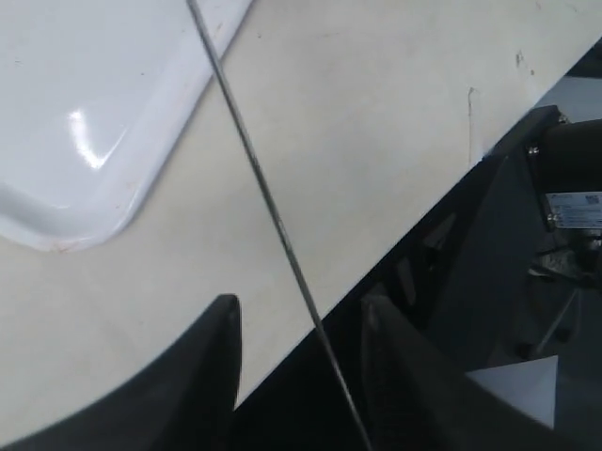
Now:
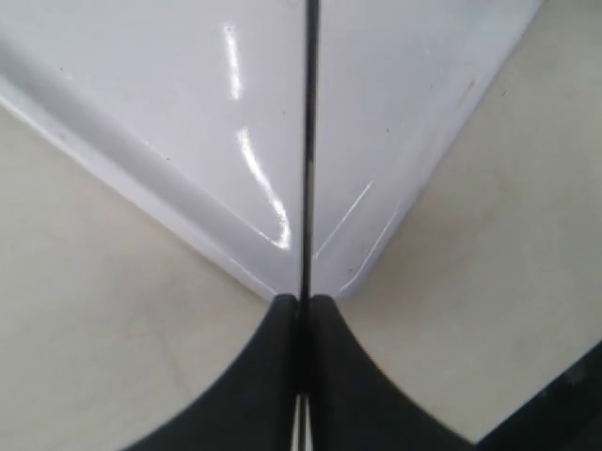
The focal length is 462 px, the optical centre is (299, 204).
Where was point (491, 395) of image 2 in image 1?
[295, 303]
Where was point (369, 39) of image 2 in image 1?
out of view
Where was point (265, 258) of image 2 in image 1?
[20, 209]
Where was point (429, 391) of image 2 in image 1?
hidden
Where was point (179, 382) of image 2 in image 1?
out of view
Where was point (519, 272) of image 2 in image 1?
[302, 193]
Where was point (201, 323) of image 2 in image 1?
out of view
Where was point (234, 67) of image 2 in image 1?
out of view
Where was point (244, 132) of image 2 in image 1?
out of view
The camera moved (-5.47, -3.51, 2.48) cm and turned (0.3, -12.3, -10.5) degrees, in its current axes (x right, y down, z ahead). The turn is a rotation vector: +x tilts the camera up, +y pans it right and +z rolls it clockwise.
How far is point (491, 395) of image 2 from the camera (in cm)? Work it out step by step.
In image 1: (295, 303)
Lens distortion: small
With the camera's turn undone = (295, 303) rotated by (-0.3, 12.3, 10.5) degrees = (376, 314)
Disparity in x = 376 - 491 = -115 px
Pixels from centre = 376 - 299 = 77 px
Depth = (focal length * move right - pixels from centre * move ahead) / disparity = (462 * (-5.47) - 77 * 2.48) / (-115) = (-2527.14 - 190.96) / (-115) = -2718.1 / (-115) = 23.6 cm
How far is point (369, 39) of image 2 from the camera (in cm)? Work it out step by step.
In image 1: out of view, so can't triangulate
Depth by eye ~ 20.6 cm
